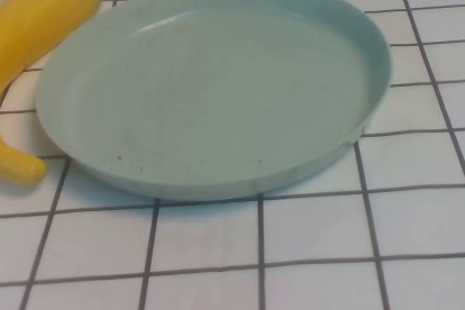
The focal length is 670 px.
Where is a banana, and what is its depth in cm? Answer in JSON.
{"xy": [20, 28], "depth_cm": 37.3}
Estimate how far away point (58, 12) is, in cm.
39.2
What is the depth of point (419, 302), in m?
0.27
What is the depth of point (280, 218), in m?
0.30
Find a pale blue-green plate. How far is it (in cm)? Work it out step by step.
Pixel: (212, 90)
Edge pixels: (37, 108), (390, 73)
Apparent span = √((390 − 37)² + (108 − 73)²) = 355 px
Real span ≈ 18.2 cm
Distance = focal length × real span / apparent span = 670 × 18.2 / 355 = 34.3 cm
